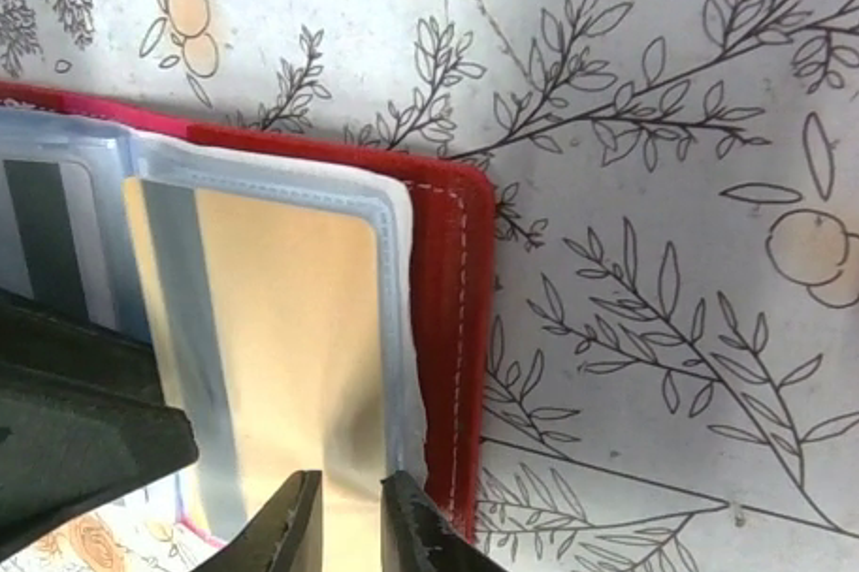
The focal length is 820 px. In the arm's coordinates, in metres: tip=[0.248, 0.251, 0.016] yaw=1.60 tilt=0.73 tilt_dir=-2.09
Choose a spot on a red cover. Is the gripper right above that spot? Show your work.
Red cover: pixel (449, 189)
Where the gripper would land: (360, 479)
Error right in the image ≈ 0.013 m
Error up in the image ≈ 0.056 m
Image right, in the arm's axes = (cos(yaw), sin(yaw)) = (cos(1.60), sin(1.60)) = (-0.029, 1.000)
Image up, in the arm's axes = (-sin(yaw), cos(yaw)) = (-1.000, -0.029)
Move = error right · image right + error up · image up = 0.013 · (-0.029, 1.000) + 0.056 · (-1.000, -0.029) = (-0.056, 0.011) m
Goal = tip + move = (0.248, 0.251) + (-0.056, 0.011) = (0.192, 0.262) m
Distance to move = √((-0.056)² + 0.011²) = 0.057 m
Lined up (within 0.02 m)? 0.057 ≥ 0.02, so no
